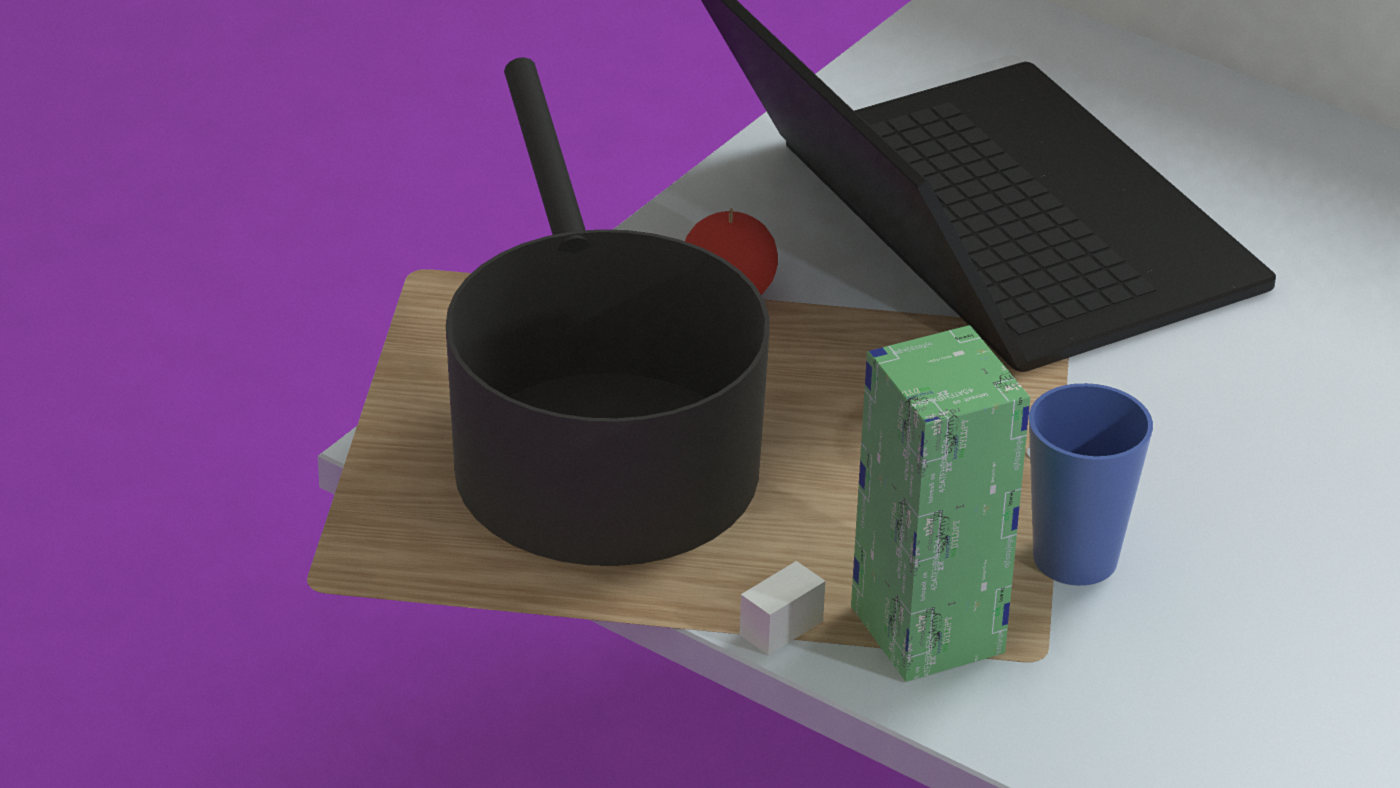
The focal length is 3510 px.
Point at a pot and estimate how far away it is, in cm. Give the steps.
Pixel: (603, 360)
Edge pixels: (450, 303), (769, 327)
Size in the image = √((769 - 450)² + (327 - 303)²) = 320 px
Real size ≈ 19.9 cm
Depth = focal length × real size / size in the image = 3510 × 19.9 / 320 = 218.3 cm
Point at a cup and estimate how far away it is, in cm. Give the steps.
Pixel: (1084, 478)
Edge pixels: (1091, 383), (1091, 584)
Size in the image = 584 - 383 = 201 px
Real size ≈ 12.3 cm
Depth = focal length × real size / size in the image = 3510 × 12.3 / 201 = 214.8 cm
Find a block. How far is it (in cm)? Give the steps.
Pixel: (782, 607)
Edge pixels: (740, 633), (824, 581)
Size in the image = √((824 - 740)² + (633 - 581)²) = 99 px
Real size ≈ 5.9 cm
Depth = focal length × real size / size in the image = 3510 × 5.9 / 99 = 209.2 cm
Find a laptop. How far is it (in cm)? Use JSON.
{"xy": [1010, 199], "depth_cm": 246.1}
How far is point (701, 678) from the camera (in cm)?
306.0
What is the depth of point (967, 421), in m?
1.97
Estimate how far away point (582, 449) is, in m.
2.10
